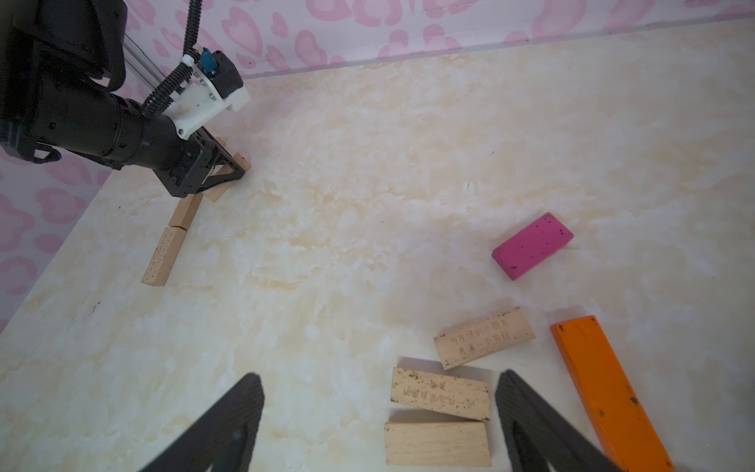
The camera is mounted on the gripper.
Pushing it toward the image centre, which direction does the magenta block seen at [533, 244] go: left or right?
left

Trimming one side off the image so that the magenta block seen at [533, 244] stays in, which side goes, the right or left?
left

